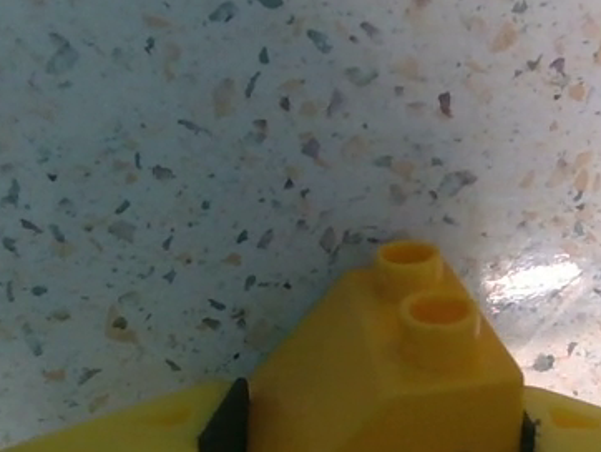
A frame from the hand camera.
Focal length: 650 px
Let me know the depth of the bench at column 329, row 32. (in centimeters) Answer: 8.6
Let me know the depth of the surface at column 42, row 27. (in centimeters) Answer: 8.3
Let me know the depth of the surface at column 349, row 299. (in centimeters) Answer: 9.0
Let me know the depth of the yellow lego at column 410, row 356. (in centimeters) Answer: 7.6
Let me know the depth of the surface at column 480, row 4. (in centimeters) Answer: 8.6
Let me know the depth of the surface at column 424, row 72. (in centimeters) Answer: 8.9
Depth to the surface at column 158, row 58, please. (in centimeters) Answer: 8.5
